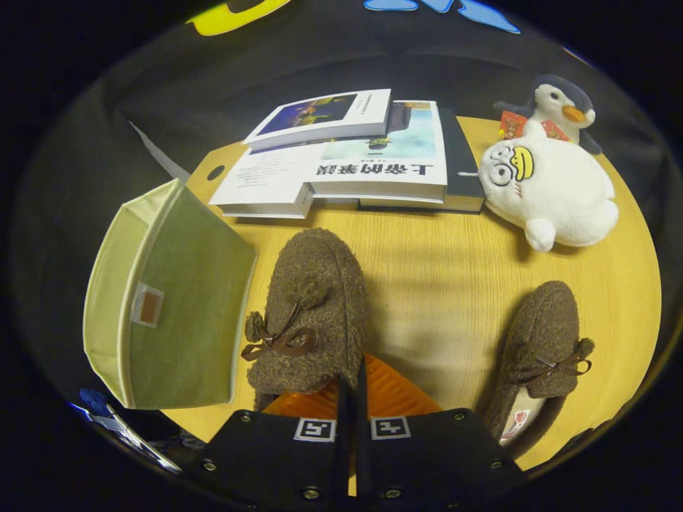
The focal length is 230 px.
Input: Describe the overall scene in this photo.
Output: A rounded, light wood table holds a pile of books, two plush toys, a green fabric container and a pair of fuzzy brown footwear. Dark material surrounds the table, and a black gripper with printed markers reaches in from the bottom, close to one of the shoes.
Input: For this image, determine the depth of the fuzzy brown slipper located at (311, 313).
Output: The fuzzy brown slipper located at (311, 313) has a depth from the camera of 127 mm.
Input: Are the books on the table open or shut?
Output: Shut and stacked
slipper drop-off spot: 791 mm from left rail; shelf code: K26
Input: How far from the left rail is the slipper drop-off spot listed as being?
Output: The slipper drop-off spot is listed as 791 mm from the left rail.
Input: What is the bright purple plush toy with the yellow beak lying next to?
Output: The plush toy with the yellow beak is white, not purple, and it lies next to the penguin plush and the books.
